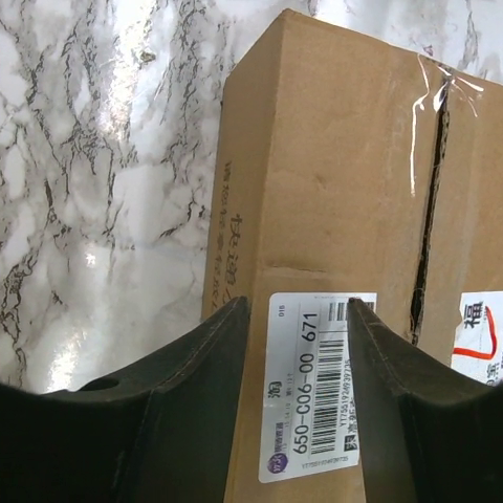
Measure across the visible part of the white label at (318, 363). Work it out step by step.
Actual size ~ 7.3 cm
Opposite edges: (311, 474), (323, 294)
Apparent size = sqrt((323 - 311)**2 + (474 - 294)**2) = 180 px
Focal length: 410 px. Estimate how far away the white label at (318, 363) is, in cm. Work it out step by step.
Distance = focal length * actual size / apparent size = 410 * 7.3 / 180 = 16.6 cm
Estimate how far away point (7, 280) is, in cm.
19.6
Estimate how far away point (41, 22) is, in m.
0.19
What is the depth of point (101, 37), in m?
0.20
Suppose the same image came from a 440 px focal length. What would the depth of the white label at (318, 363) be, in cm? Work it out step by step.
Distance = focal length * actual size / apparent size = 440 * 7.3 / 180 = 17.8 cm
